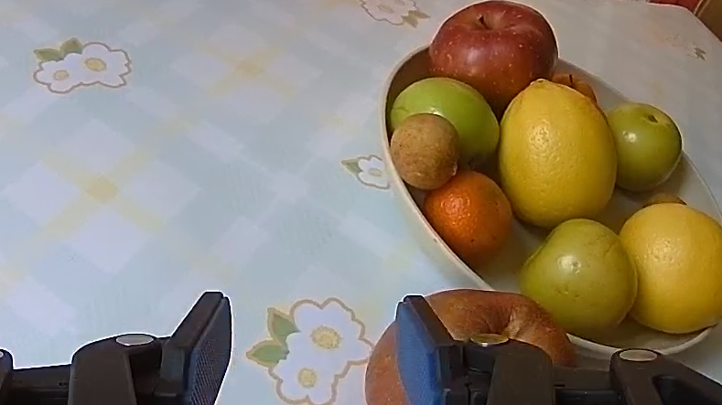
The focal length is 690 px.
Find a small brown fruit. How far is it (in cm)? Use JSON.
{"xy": [423, 145], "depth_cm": 25.0}
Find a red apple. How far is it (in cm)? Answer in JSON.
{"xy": [494, 47], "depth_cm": 29.8}
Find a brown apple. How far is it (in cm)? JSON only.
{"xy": [468, 311], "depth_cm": 19.1}
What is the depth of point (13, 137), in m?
0.254
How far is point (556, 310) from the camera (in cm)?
23.5
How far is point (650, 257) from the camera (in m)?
0.249
